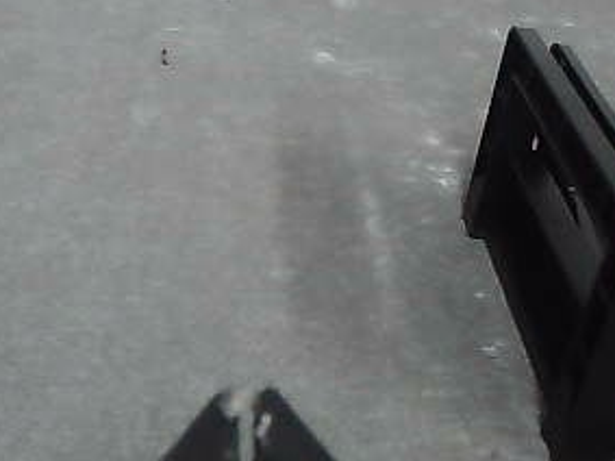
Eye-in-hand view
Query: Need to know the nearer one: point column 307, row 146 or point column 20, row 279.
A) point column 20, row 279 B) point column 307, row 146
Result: A)
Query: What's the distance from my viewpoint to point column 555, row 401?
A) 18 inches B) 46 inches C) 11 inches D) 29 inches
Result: C)
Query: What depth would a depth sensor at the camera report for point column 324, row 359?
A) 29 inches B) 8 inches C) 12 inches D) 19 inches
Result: C)
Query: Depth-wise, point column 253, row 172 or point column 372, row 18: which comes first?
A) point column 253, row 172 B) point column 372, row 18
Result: A)
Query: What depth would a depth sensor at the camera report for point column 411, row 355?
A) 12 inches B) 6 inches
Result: A)
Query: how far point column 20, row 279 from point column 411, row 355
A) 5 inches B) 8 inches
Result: A)
